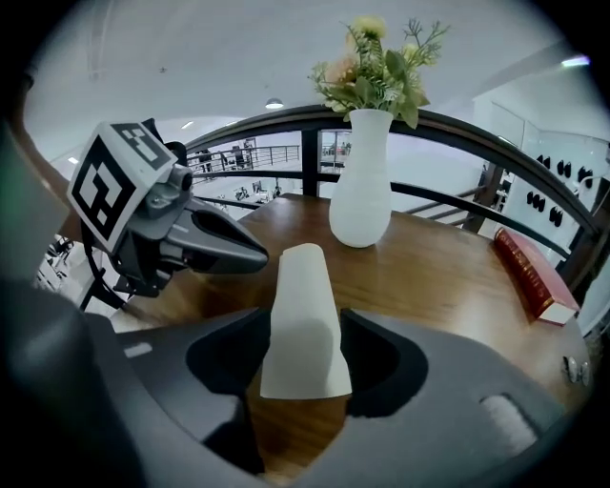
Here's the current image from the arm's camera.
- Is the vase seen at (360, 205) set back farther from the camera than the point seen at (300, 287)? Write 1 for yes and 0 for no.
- 1
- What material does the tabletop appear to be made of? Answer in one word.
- Wood
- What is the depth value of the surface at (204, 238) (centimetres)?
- Around 11.2 cm.
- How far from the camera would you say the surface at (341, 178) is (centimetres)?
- Maybe 20.5 cm.
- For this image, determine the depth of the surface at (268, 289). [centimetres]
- It's about 17.5 cm away.
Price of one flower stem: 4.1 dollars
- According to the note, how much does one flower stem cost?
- 4.1 dollars
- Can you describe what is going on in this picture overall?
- A gripper in the foreground holds a pale, tapered object between its jaws, with another gripper bearing a marker cube to the left. Behind them are a white vase of flowers and a red book. A dark railing runs behind, with a bright, white-walled interior beyond.
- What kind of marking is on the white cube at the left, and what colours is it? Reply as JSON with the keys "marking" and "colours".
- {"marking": "square fiducial-style pattern", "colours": ["black", "white"]}
